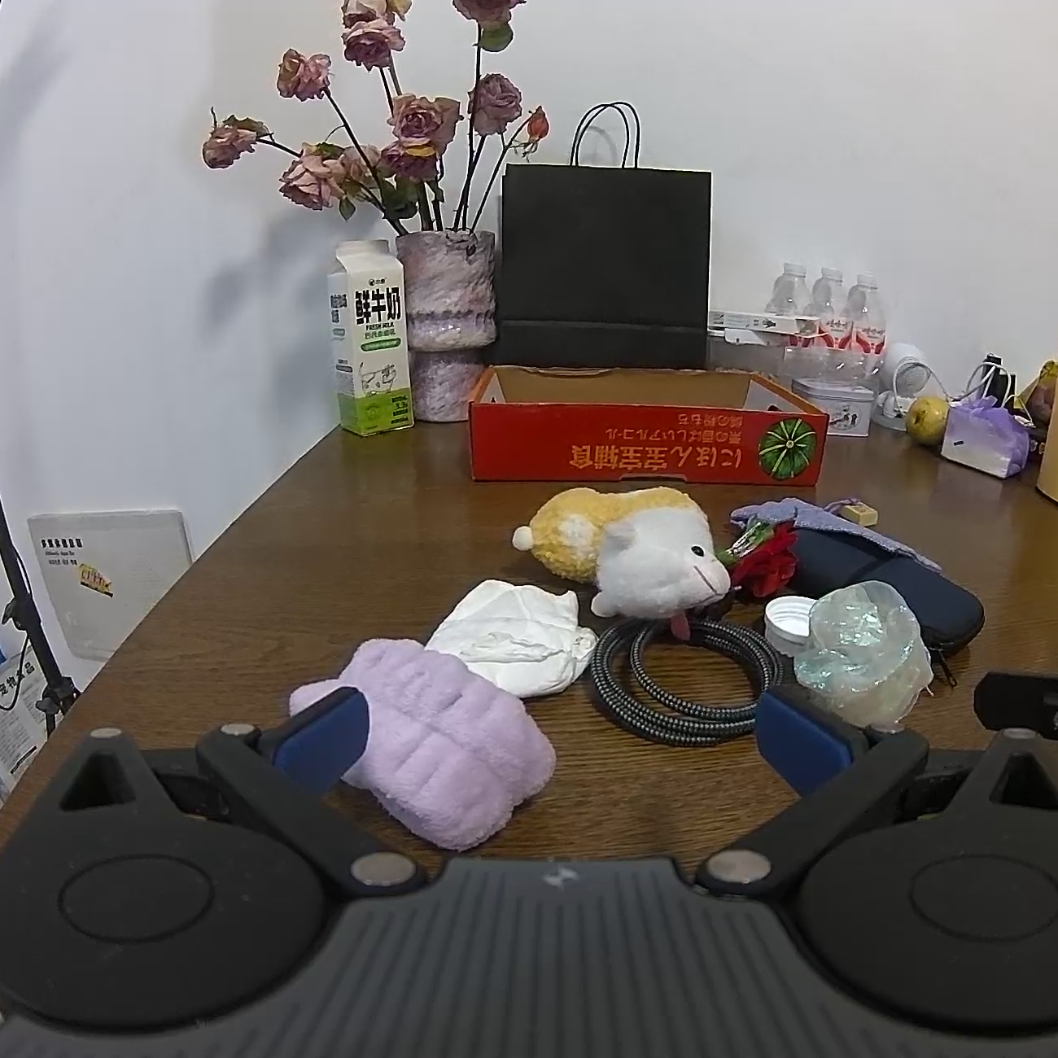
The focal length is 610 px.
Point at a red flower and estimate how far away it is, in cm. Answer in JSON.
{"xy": [762, 570], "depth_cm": 32.7}
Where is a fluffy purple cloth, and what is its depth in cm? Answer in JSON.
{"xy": [454, 754], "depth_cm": 17.8}
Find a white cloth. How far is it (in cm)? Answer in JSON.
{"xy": [518, 637], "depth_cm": 28.3}
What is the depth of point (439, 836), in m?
0.17
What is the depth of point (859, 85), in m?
0.64
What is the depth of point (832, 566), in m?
0.33
